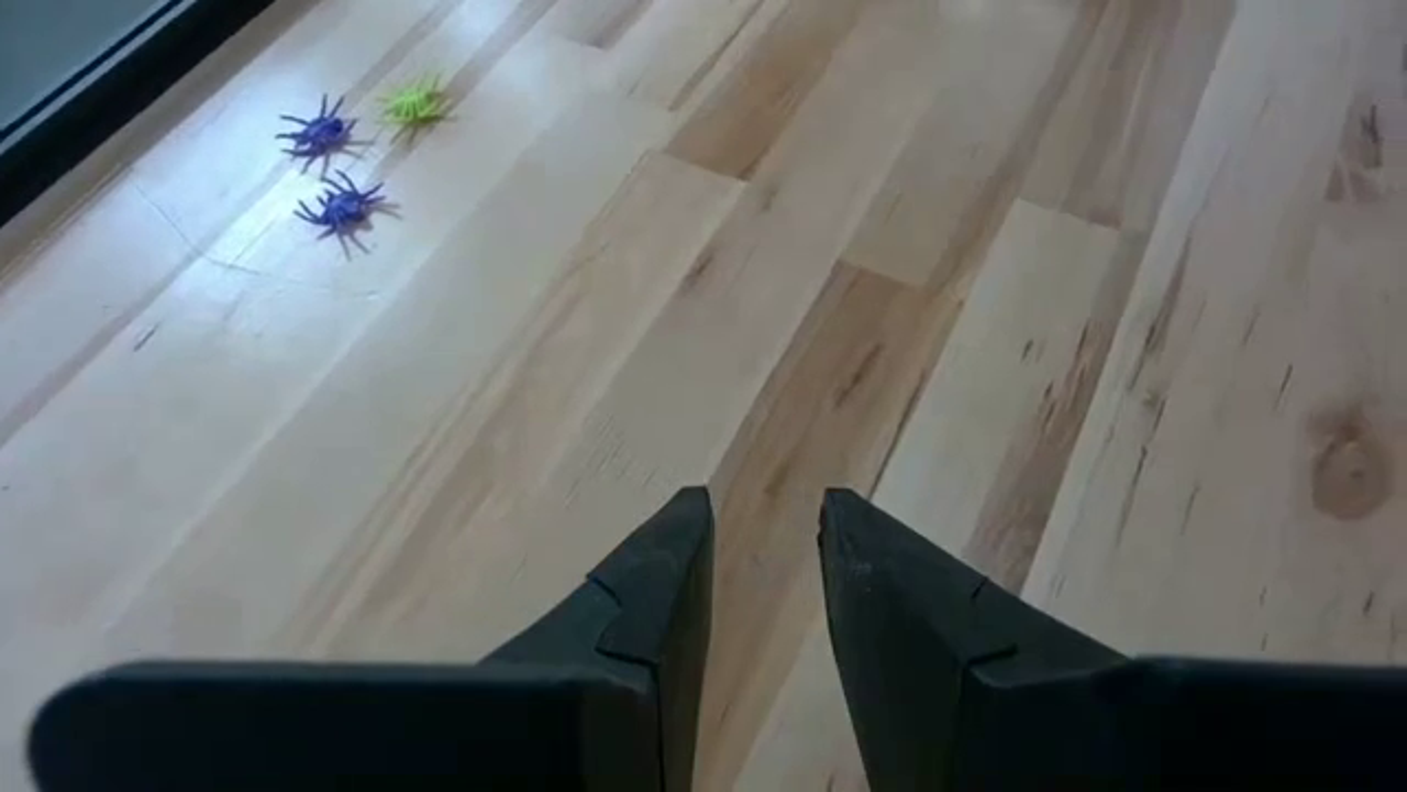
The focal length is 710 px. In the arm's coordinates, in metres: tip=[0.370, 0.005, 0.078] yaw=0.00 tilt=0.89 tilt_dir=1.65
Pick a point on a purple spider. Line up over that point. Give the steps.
Purple spider: pixel (324, 133)
Spot straight below the gripper: (783, 648)
Gap right in the image: about -0.180 m
Gap up in the image: about 0.212 m
Image right, in the arm's axes = (cos(yaw), sin(yaw)) = (cos(0.00), sin(0.00)) = (1.000, 0.000)
Image up, in the arm's axes = (-sin(yaw), cos(yaw)) = (0.000, 1.000)
Move = gap right * image right + gap up * image up = -0.180 * (1.000, 0.000) + 0.212 * (0.000, 1.000) = (-0.180, 0.212) m
Target = tip + move = (0.370, 0.005) + (-0.180, 0.212) = (0.190, 0.217) m
Length of the move = sqrt((-0.180)^2 + 0.212^2) = 0.278 m
Already lined up (within 0.02 m)? 0.278 >= 0.02, so no
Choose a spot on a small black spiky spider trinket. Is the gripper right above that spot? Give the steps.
Small black spiky spider trinket: pixel (348, 205)
Spot straight below the gripper: (783, 648)
Gap right in the image: about -0.159 m
Gap up in the image: about 0.169 m
Image right, in the arm's axes = (cos(yaw), sin(yaw)) = (cos(0.00), sin(0.00)) = (1.000, 0.000)
Image up, in the arm's axes = (-sin(yaw), cos(yaw)) = (0.000, 1.000)
Move = gap right * image right + gap up * image up = -0.159 * (1.000, 0.000) + 0.169 * (0.000, 1.000) = (-0.159, 0.169) m
Target = tip + move = (0.370, 0.005) + (-0.159, 0.169) = (0.211, 0.174) m
Length of the move = sqrt((-0.159)^2 + 0.169^2) = 0.232 m
Lined up (within 0.02 m)? 0.232 >= 0.02, so no
